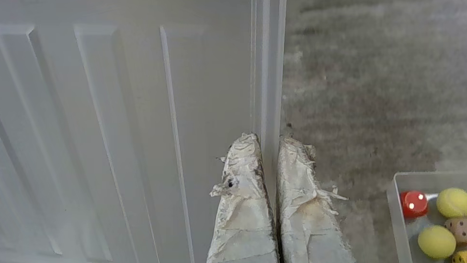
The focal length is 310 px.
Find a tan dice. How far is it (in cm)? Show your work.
Location: (462, 226)
Edges: (461, 217), (463, 245)
Size in pixels = √((463 − 461)² + (245 − 217)²) = 28 px
Real size ≈ 5.5 cm
Depth = focal length × real size ÷ size in pixels = 310 × 5.5 ÷ 28 = 60.9 cm
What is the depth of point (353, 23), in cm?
93.2
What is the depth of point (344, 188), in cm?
72.9
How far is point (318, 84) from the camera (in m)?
0.850
